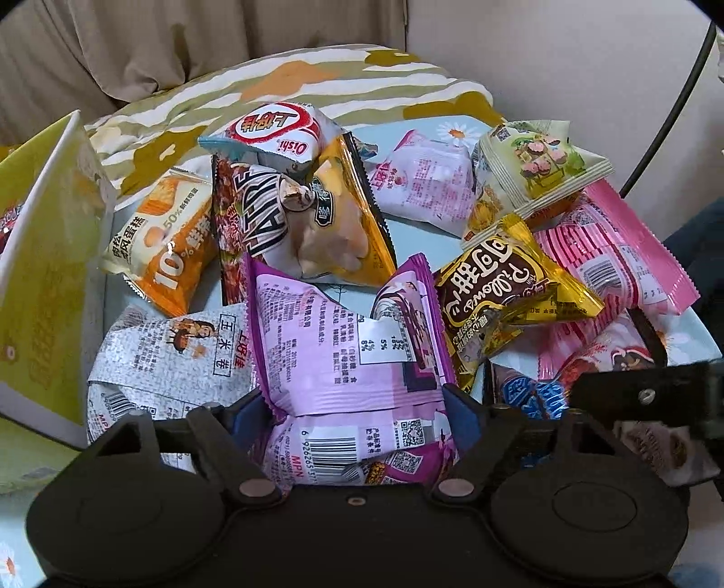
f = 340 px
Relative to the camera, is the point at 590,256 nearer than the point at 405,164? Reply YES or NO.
YES.

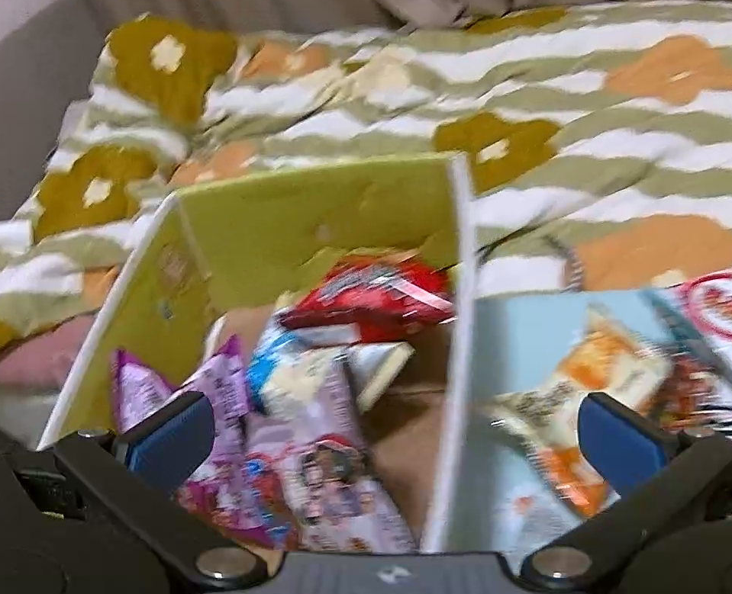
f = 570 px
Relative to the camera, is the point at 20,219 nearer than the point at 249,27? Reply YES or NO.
YES.

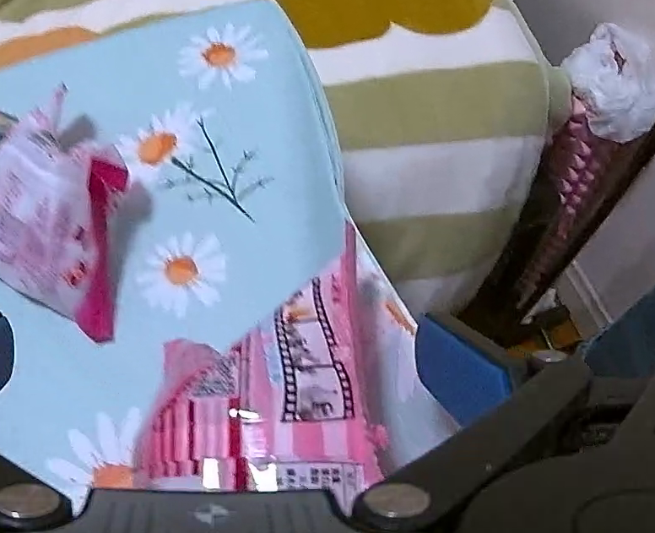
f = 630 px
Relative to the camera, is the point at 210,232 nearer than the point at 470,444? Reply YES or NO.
NO.

